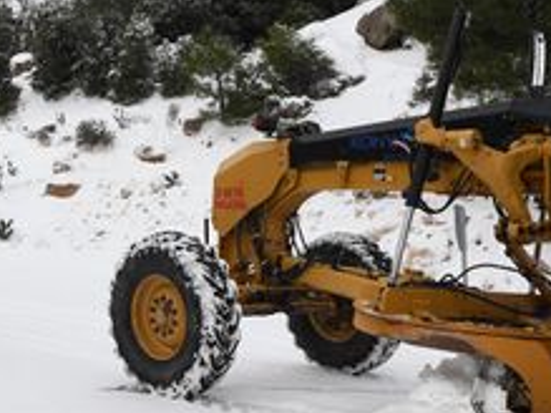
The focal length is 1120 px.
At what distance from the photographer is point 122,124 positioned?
1655cm

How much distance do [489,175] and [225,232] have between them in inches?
82.8

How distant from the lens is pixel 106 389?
675 centimetres

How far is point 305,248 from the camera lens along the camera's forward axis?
7.52 m

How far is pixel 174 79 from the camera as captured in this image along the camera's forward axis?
1686cm

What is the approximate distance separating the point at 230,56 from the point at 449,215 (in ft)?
14.9

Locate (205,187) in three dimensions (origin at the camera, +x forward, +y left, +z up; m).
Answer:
(14.71, 0.93, 0.25)

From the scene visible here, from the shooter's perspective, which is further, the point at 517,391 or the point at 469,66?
the point at 469,66

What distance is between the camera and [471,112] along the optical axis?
5.96 meters

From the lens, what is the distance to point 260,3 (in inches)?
731

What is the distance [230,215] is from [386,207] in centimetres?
581

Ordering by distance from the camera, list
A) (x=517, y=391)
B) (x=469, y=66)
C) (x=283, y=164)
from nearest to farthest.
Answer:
(x=517, y=391)
(x=283, y=164)
(x=469, y=66)

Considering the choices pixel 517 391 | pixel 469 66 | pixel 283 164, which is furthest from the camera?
pixel 469 66

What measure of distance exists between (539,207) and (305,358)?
2.59 m

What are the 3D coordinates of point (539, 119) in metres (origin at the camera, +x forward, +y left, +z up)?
(5.64, -1.32, 0.43)

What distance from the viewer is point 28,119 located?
57.8 ft

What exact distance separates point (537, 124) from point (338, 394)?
2.16m

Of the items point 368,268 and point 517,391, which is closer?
point 517,391

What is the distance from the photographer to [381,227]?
40.3 ft

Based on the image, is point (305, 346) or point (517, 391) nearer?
point (517, 391)

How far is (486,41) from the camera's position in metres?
10.2

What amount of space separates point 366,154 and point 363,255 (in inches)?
37.2

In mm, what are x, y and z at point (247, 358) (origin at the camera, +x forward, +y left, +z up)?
(7907, 197, -1075)
